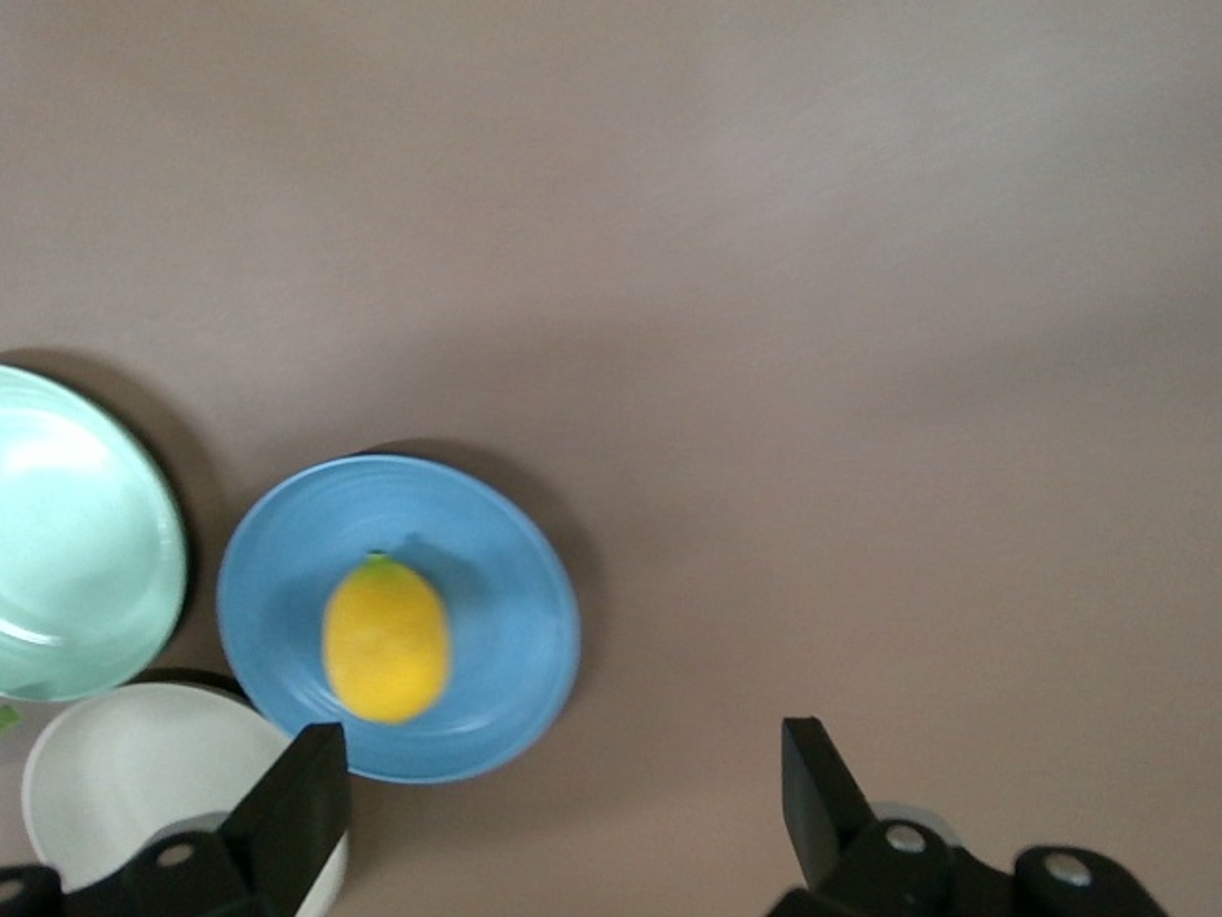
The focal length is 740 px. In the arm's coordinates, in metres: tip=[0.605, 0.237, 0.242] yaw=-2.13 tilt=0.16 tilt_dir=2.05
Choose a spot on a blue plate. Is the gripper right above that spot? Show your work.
Blue plate: at (443, 524)
Going straight down, the gripper lands at: (628, 459)
Gap right in the picture: about -0.099 m
Gap up in the picture: about -0.034 m
Picture right, in the arm's axes = (cos(yaw), sin(yaw)) = (cos(-2.13), sin(-2.13)) = (-0.531, -0.848)
Picture up, in the arm's axes = (-sin(yaw), cos(yaw)) = (0.848, -0.531)
Move = gap right * picture right + gap up * picture up = -0.099 * (-0.531, -0.848) + (-0.034) * (0.848, -0.531) = (0.024, 0.102) m
Target = tip + move = (0.605, 0.237) + (0.024, 0.102) = (0.629, 0.339) m
Length of the move = sqrt(0.024^2 + 0.102^2) = 0.105 m
Lined up (within 0.02 m)? 0.105 >= 0.02, so no
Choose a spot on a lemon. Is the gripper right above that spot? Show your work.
Lemon: at (384, 625)
Going straight down, the gripper lands at: (628, 459)
Gap right in the picture: about -0.117 m
Gap up in the picture: about -0.068 m
Picture right, in the arm's axes = (cos(yaw), sin(yaw)) = (cos(-2.13), sin(-2.13)) = (-0.531, -0.848)
Picture up, in the arm's axes = (-sin(yaw), cos(yaw)) = (0.848, -0.531)
Move = gap right * picture right + gap up * picture up = -0.117 * (-0.531, -0.848) + (-0.068) * (0.848, -0.531) = (0.004, 0.135) m
Target = tip + move = (0.605, 0.237) + (0.004, 0.135) = (0.609, 0.372) m
Length of the move = sqrt(0.004^2 + 0.135^2) = 0.135 m
Lined up (within 0.02 m)? 0.135 >= 0.02, so no
